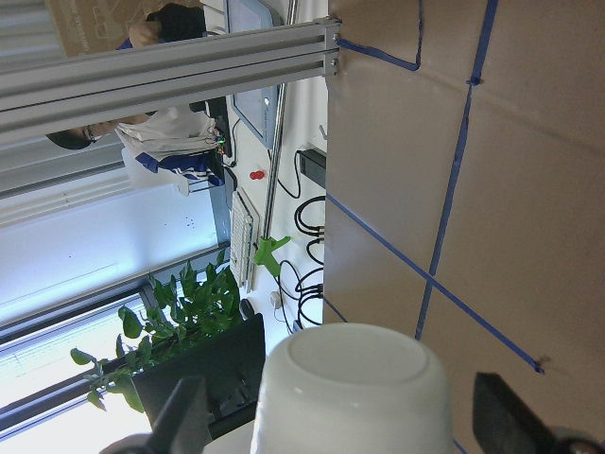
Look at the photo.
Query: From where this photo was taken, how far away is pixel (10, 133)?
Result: 16.1 inches or so.
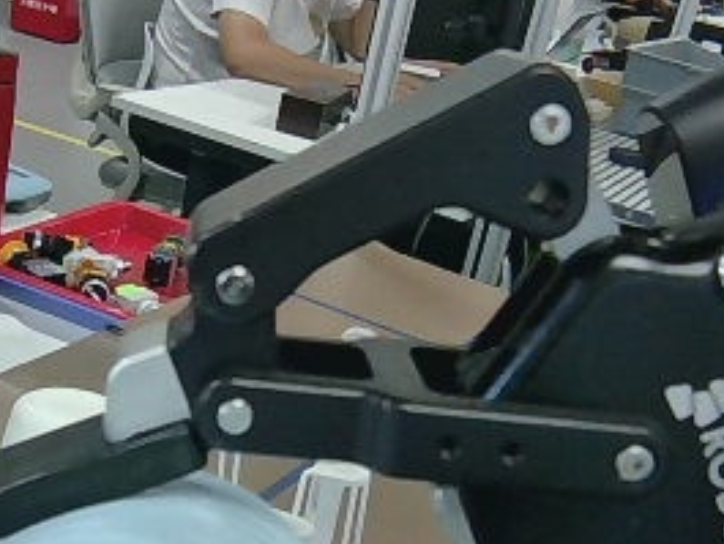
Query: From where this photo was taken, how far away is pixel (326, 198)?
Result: 6.9 inches or so.
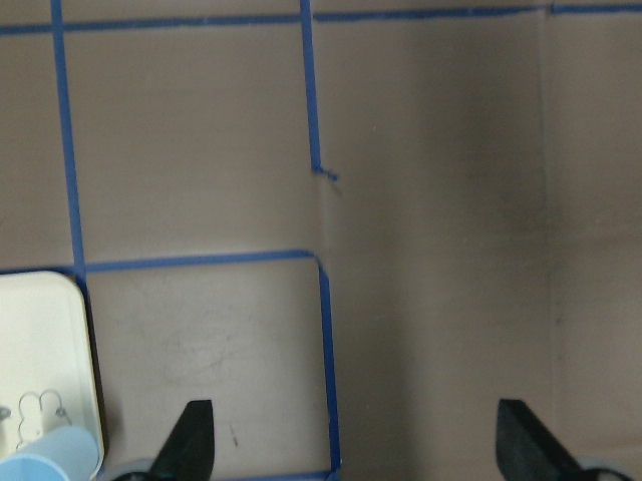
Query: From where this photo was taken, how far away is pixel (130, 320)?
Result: 18.3 inches or so.
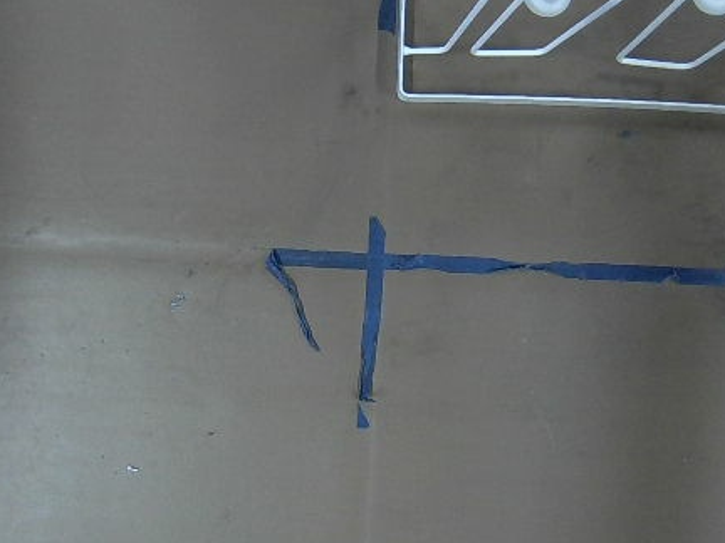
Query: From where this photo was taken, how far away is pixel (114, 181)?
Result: 18.2 inches or so.
